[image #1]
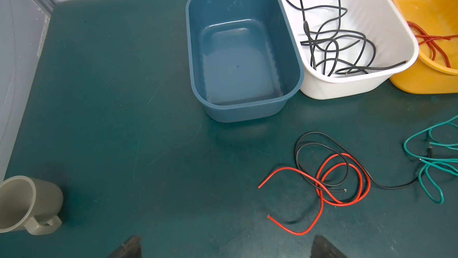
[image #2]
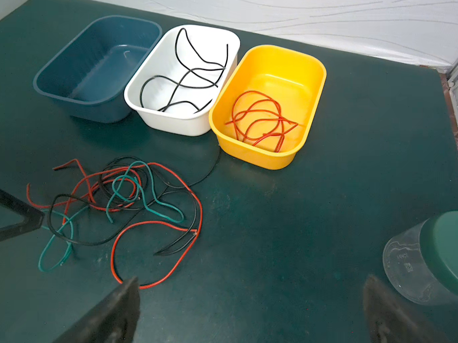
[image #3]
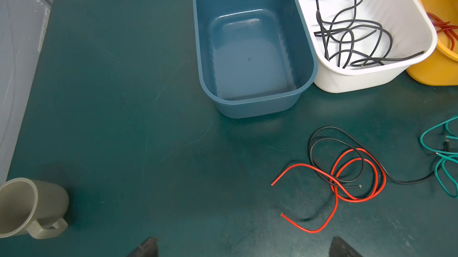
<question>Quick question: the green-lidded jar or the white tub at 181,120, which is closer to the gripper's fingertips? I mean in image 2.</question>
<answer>the green-lidded jar</answer>
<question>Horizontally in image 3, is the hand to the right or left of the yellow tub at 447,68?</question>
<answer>left</answer>
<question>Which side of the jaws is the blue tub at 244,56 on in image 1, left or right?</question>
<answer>right</answer>
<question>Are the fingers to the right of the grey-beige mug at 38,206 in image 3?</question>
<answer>yes</answer>
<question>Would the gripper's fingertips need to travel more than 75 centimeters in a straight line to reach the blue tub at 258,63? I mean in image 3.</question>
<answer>no</answer>
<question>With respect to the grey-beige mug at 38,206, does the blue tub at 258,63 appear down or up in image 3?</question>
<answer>up</answer>
